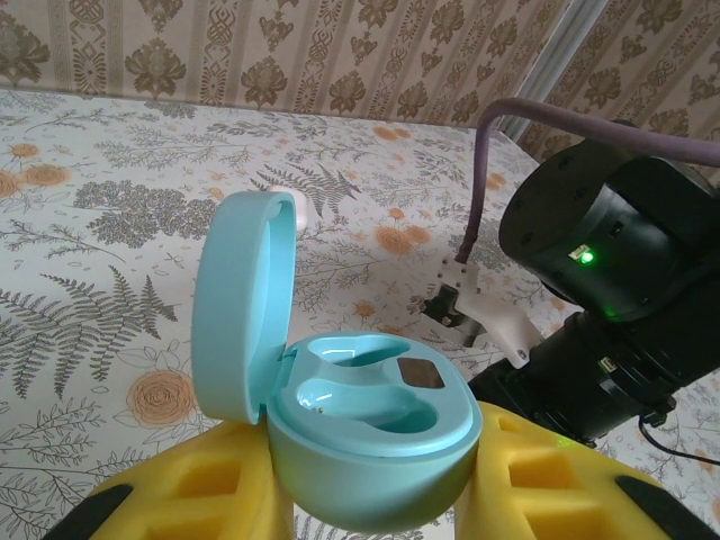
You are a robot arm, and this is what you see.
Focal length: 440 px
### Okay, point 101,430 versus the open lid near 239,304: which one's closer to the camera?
For point 101,430 versus the open lid near 239,304, closer to the camera is the open lid near 239,304.

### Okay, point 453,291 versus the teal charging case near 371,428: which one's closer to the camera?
For point 453,291 versus the teal charging case near 371,428, closer to the camera is the teal charging case near 371,428.

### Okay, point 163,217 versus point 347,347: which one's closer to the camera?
For point 163,217 versus point 347,347, closer to the camera is point 347,347.

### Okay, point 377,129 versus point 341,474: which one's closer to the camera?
For point 377,129 versus point 341,474, closer to the camera is point 341,474.

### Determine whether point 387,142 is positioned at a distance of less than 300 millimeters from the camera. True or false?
false

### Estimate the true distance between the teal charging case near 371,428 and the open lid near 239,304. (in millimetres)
The open lid near 239,304 lies at a distance from the teal charging case near 371,428 of about 28 millimeters.

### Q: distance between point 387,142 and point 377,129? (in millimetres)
The direct distance between point 387,142 and point 377,129 works out to 36 millimeters.

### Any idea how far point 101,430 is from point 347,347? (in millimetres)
The actual distance between point 101,430 and point 347,347 is close to 224 millimeters.

